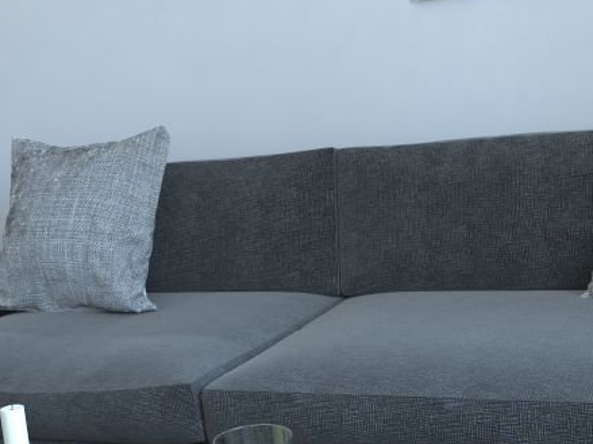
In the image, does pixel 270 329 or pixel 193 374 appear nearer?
pixel 193 374

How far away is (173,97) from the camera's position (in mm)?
3649

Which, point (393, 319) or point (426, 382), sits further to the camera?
point (393, 319)

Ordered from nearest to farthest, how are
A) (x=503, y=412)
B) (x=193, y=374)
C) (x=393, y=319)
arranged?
1. (x=503, y=412)
2. (x=193, y=374)
3. (x=393, y=319)

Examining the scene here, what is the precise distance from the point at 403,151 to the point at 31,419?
1.11 metres

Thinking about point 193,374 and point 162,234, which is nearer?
point 193,374

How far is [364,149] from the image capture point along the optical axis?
3.05 m

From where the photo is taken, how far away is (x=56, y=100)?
3.84 metres

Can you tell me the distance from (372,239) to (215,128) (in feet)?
2.65

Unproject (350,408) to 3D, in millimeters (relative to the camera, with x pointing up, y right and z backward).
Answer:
(-336, 94, -2258)

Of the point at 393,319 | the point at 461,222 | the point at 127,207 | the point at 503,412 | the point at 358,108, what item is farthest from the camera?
the point at 358,108

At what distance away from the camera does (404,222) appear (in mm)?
2960

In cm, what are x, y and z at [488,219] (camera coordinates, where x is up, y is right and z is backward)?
(1, 44, -286)

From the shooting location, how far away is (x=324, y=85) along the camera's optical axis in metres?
3.43

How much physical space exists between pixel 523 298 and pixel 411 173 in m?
0.43

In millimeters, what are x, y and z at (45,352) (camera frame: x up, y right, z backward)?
(-304, -580, -2757)

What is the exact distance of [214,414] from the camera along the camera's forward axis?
93.8 inches

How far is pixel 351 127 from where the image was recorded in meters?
3.43

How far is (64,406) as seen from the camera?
8.34 feet

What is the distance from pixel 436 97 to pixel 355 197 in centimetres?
45

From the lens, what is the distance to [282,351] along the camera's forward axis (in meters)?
2.50

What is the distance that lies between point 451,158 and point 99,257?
906mm

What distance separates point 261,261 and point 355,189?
312 mm
